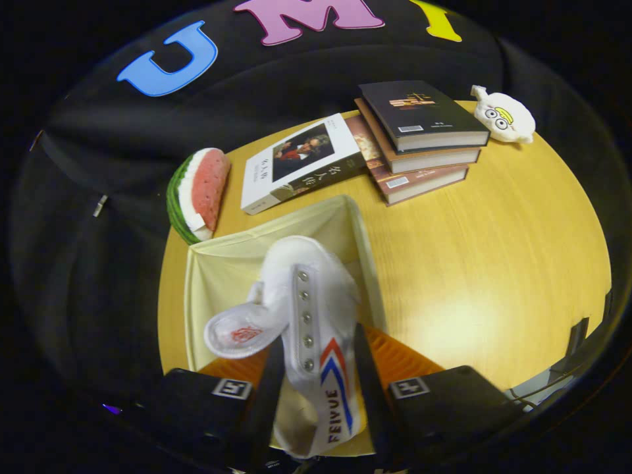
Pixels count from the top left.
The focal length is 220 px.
### Point to the storage box, then give the depth in meters. (Use "not visible" if it's out of view.)
column 227, row 263, 0.258 meters

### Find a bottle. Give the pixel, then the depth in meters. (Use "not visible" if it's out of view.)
not visible

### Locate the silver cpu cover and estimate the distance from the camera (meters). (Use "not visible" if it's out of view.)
not visible

### round wooden table visible?
Yes

